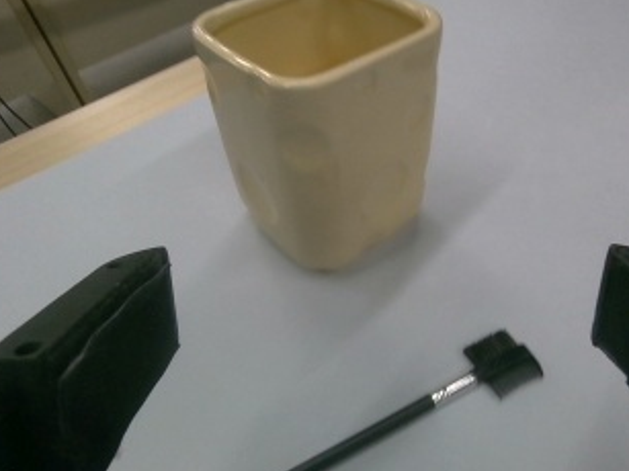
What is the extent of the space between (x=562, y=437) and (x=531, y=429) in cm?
1.1

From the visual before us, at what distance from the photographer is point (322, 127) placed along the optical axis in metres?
0.156

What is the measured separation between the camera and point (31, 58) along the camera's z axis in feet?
3.948

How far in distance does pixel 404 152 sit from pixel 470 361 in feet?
0.312

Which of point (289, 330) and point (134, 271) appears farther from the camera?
point (289, 330)

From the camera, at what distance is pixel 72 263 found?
0.816 feet

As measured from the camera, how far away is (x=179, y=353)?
20.7 cm

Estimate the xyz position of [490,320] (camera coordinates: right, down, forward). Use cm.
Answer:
(8.2, 3.9, 20.1)

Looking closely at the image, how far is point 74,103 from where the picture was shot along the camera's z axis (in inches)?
52.77

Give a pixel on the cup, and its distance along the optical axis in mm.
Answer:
(324,119), 154 mm

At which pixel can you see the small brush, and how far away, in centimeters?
(437,396), 18.1 centimeters

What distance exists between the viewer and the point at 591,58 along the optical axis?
1.116 ft

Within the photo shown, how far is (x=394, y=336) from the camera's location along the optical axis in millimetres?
201

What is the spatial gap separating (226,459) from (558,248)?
0.186 meters

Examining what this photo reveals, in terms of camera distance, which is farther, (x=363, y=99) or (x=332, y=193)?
(x=332, y=193)

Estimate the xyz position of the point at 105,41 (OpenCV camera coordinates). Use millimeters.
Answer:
(-605, -563, 1316)

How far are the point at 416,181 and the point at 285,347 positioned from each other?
0.101 meters

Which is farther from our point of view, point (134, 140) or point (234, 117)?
point (134, 140)

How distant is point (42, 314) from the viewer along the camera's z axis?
0.227ft
